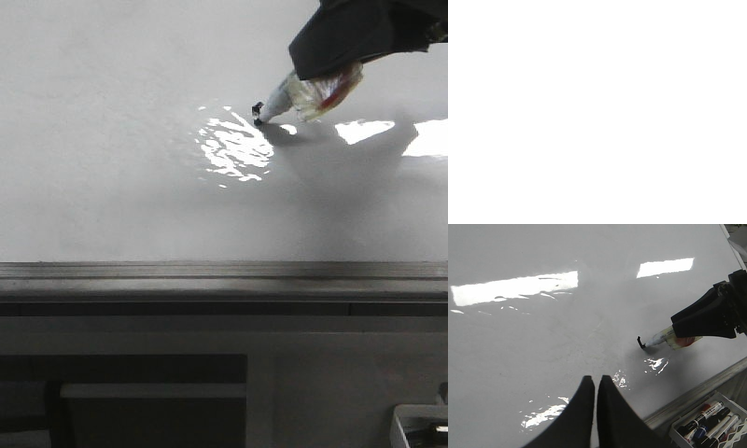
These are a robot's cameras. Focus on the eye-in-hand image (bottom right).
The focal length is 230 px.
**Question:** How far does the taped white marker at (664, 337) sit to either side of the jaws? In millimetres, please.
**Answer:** right by 99 millimetres

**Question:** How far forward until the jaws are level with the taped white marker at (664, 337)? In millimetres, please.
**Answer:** about 207 millimetres

